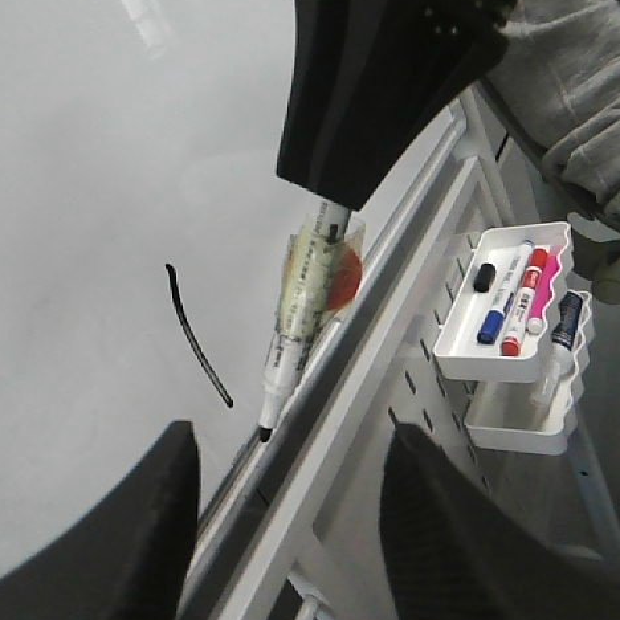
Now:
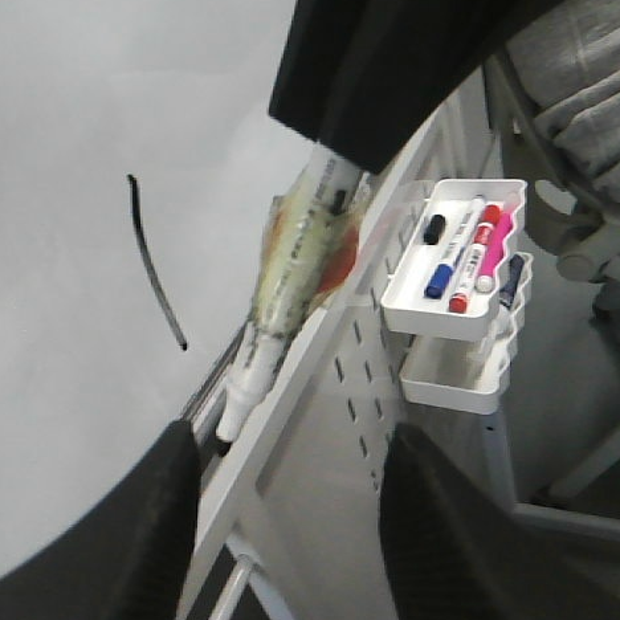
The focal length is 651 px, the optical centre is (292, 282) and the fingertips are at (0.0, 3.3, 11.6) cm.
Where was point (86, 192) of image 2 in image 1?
[132, 282]
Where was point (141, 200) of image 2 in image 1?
[179, 284]
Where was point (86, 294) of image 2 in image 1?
[137, 366]
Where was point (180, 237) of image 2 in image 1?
[218, 311]
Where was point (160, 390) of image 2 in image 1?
[211, 443]
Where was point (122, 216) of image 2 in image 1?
[164, 299]
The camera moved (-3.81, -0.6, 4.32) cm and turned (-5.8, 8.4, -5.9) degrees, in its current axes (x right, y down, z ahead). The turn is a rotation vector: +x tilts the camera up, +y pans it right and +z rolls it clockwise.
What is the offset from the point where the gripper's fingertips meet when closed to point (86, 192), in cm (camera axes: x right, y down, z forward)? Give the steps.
Same point in image 1: (132, 282)
Lens distortion: small
With the camera's turn undone = (132, 282) rotated by (5.8, -8.4, 5.9) degrees = (29, 192)
Shift in x = 29 - 86 = -57 px
Pixels from centre = 29 - 292 = -263 px
Depth = (focal length × move right - pixels from centre × move ahead) / shift = (651 × (-3.81) - (-263) × 4.32) / (-57) = (-2480.31 - (-1136.16)) / (-57) = -1344.15 / (-57) = 23.6 cm
Right of the camera = (x - centre x) × depth / focal length = (86 - 292) × 23.6 / 651 = -7.5 cm
Down from the camera = (y - centre y) × depth / focal length = (192 - 282) × 23.6 / 651 = -3.3 cm
From the fingertips = (right, down, depth) - fingertips = (-7.5, -3.3, 23.6) - (0.0, 3.3, 11.6) = (-7.5, -6.6, 12.0) cm
Between the fingers? no
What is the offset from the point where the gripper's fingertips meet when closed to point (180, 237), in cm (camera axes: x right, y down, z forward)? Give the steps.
Same point in image 1: (218, 311)
Lens distortion: small
With the camera's turn undone = (218, 311) rotated by (5.8, -8.4, 5.9) degrees = (120, 232)
Shift in x = 120 - 180 = -60 px
Pixels from centre = 120 - 292 = -172 px
Depth = (focal length × move right - pixels from centre × move ahead) / shift = (651 × (-3.81) - (-172) × 4.32) / (-60) = (-2480.31 - (-743.04)) / (-60) = -1737.27 / (-60) = 29.0 cm
Right of the camera = (x - centre x) × depth / focal length = (180 - 292) × 29.0 / 651 = -5.0 cm
Down from the camera = (y - centre y) × depth / focal length = (237 - 282) × 29.0 / 651 = -2.0 cm
From the fingertips = (right, down, depth) - fingertips = (-5.0, -2.0, 29.0) - (0.0, 3.3, 11.6) = (-5.0, -5.3, 17.4) cm
Between the fingers? no
